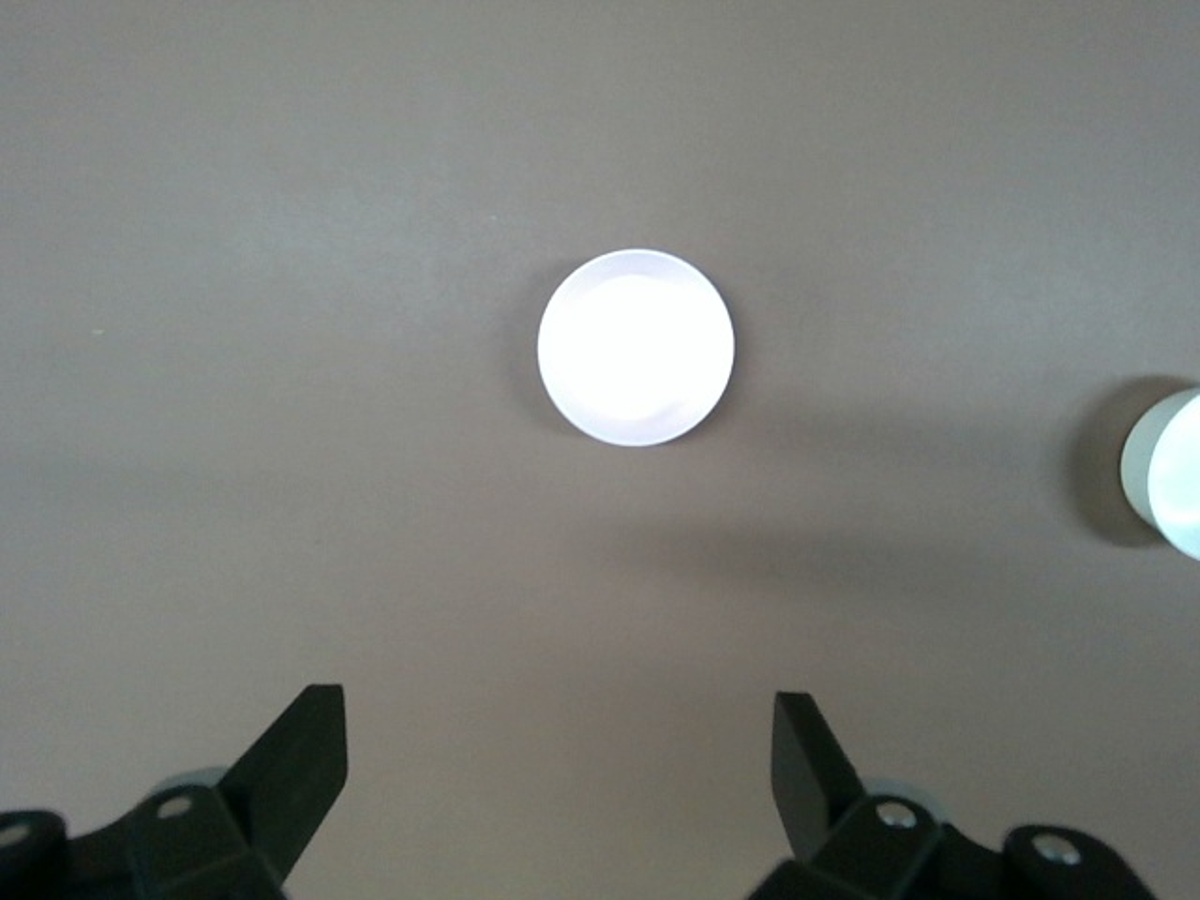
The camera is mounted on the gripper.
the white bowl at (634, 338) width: 12.3 centimetres.
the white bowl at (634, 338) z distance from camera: 48.6 centimetres.
